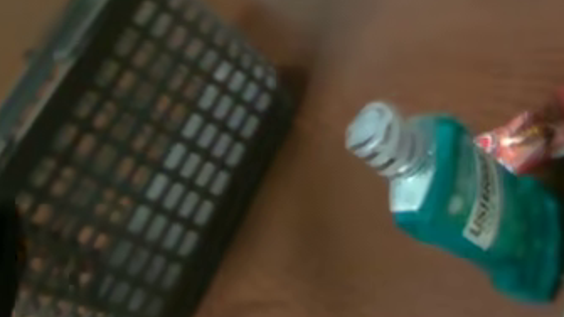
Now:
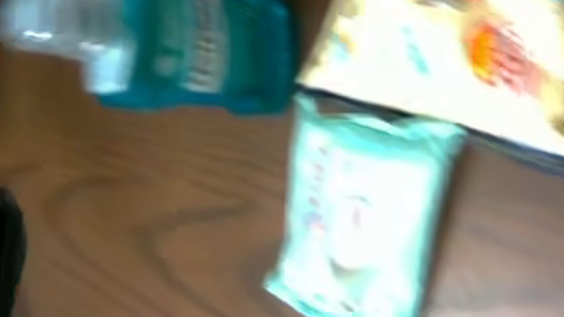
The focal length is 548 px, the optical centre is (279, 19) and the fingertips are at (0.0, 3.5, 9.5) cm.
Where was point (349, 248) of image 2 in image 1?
out of view
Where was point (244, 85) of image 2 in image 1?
[509, 252]
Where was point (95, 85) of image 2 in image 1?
[396, 203]
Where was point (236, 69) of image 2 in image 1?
[504, 236]
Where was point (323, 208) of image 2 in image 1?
out of view
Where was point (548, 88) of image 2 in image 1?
out of view
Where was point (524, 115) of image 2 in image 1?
out of view
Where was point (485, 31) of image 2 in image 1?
out of view
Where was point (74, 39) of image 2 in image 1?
[392, 154]
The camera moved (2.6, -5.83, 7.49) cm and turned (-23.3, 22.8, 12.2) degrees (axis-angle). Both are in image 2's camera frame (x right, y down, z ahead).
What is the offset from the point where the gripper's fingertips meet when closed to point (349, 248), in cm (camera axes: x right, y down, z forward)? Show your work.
Match in image 1: out of view, so can't triangulate
Depth by eye ≈ 26.4 cm
Right of the camera = (x - centre x) · depth / focal length = (349 - 279) · 26.4 / 548 = 3.4 cm
Down from the camera = (y - centre y) · depth / focal length = (248 - 19) · 26.4 / 548 = 11.0 cm
From the fingertips = (right, down, depth) - fingertips = (3.4, 11.0, 26.4) - (0.0, 3.5, 9.5) = (3.4, 7.5, 16.9) cm
If I closed now, would that point be between the fingertips? no
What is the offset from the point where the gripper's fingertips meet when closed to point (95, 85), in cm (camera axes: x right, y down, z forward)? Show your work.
Match in image 1: (396, 203)
Lens distortion: small
With the camera's turn undone = (396, 203) rotated by (23.3, -22.8, -12.2) degrees = (184, -32)
Parallax in y = -32 - 85 = -117 px
Pixels from centre = -32 - 19 = -51 px
Depth = (focal length · move down - pixels from centre · move ahead) / parallax = (548 · (-5.83) - (-51) · 7.49) / (-117) = (-3194.84 - (-381.99)) / (-117) = -2812.85 / (-117) = 24.0 cm
Right of the camera = (x - centre x) · depth / focal length = (95 - 279) · 24.0 / 548 = -8.1 cm
Down from the camera = (y - centre y) · depth / focal length = (85 - 19) · 24.0 / 548 = 2.9 cm
From the fingertips = (right, down, depth) - fingertips = (-8.1, 2.9, 24.0) - (0.0, 3.5, 9.5) = (-8.1, -0.6, 14.5) cm
If I closed now, would that point be between the fingertips? no
